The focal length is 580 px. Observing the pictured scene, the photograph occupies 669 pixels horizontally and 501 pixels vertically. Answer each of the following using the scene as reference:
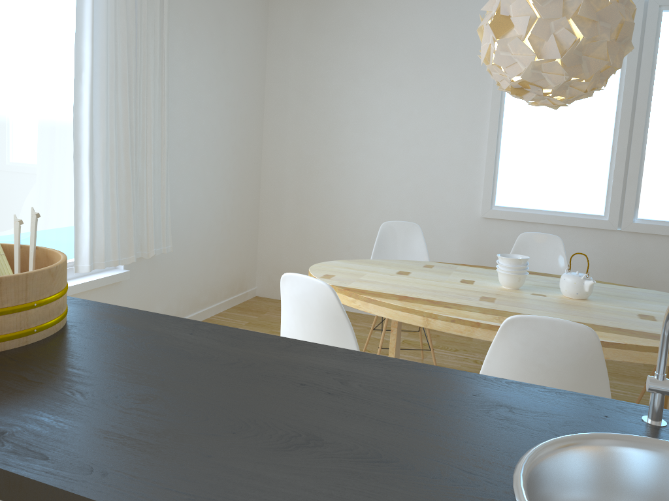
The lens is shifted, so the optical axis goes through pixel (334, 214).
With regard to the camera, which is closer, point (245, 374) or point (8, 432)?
point (8, 432)

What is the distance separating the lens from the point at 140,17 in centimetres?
328

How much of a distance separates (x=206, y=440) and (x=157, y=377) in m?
0.23

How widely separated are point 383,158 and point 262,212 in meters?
1.19

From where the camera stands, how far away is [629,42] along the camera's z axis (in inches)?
91.8

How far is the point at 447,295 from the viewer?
2.57 m

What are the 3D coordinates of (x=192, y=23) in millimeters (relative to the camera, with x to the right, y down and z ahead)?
(-952, -1276, 3873)

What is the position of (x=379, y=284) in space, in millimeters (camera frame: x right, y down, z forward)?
(210, 330, 2718)

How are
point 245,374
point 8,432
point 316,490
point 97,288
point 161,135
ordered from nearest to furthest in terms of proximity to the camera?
point 316,490 → point 8,432 → point 245,374 → point 97,288 → point 161,135

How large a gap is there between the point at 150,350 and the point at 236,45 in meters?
3.69

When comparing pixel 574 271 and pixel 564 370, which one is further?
pixel 574 271

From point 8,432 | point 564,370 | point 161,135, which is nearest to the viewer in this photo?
point 8,432

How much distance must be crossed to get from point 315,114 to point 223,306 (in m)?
1.73

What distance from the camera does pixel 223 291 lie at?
460 centimetres

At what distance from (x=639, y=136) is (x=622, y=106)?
237 mm

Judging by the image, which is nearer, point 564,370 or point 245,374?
point 245,374

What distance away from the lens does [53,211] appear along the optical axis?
3054 mm

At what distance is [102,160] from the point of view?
3089 millimetres

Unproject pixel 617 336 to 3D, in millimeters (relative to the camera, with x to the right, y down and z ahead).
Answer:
(1039, 450, 2125)

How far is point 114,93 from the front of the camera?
312cm

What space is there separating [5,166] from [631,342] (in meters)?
2.81

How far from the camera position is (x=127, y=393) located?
908mm

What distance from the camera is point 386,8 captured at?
14.7 feet
